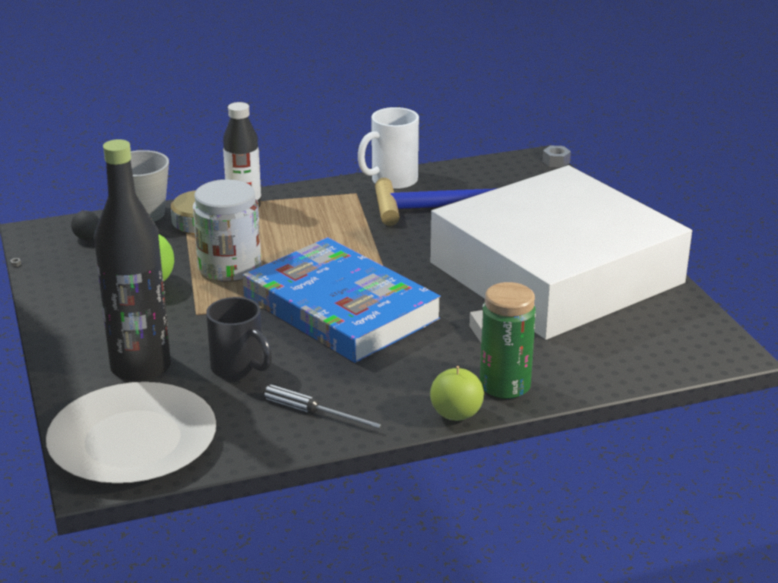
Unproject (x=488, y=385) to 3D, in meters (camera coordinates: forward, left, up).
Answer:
(1.640, -0.120, -0.113)

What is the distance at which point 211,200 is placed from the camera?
72.11 inches

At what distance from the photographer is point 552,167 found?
2.21 m

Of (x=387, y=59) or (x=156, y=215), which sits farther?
(x=387, y=59)

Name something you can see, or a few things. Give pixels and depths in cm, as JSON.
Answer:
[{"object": "book", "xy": [342, 298], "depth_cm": 177.7}, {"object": "jar", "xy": [226, 230], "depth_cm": 183.4}]

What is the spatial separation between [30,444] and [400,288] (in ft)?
4.02

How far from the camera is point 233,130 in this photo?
2004 millimetres

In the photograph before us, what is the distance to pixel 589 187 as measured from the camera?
195.5 centimetres

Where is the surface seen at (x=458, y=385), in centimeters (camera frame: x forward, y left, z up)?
(157.7, -8.1, -10.9)

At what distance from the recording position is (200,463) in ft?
5.04

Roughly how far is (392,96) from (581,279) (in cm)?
261.4

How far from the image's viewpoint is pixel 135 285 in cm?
161.0

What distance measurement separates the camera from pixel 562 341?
175.6 centimetres

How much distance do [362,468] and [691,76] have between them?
10.443ft

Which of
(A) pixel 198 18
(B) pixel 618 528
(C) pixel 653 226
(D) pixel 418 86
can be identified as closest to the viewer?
(C) pixel 653 226

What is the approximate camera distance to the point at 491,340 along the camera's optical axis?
1605 mm

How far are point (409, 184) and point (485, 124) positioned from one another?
2.00m

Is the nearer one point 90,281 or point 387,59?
point 90,281
